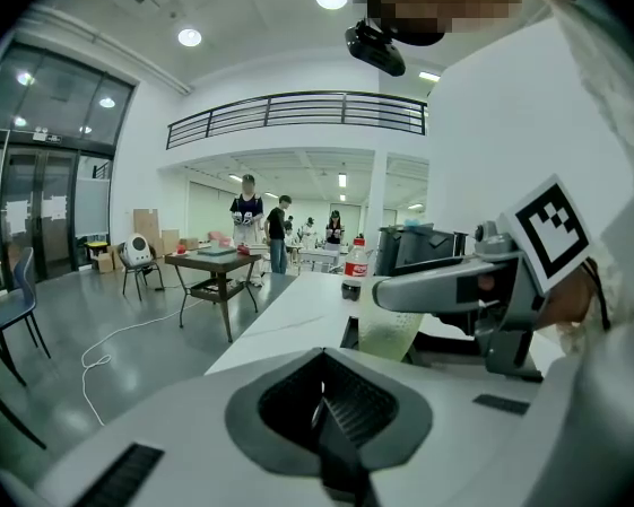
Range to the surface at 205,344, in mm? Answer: 1032 mm from the camera.
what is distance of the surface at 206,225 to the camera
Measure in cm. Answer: The surface at 206,225 sits about 530.8 cm away.
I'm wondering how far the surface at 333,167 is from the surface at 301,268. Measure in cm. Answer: Looks like 239.4 cm.
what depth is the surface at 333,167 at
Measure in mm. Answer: It's about 3678 mm away.
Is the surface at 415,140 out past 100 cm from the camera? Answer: Yes
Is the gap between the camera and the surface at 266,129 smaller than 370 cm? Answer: Yes
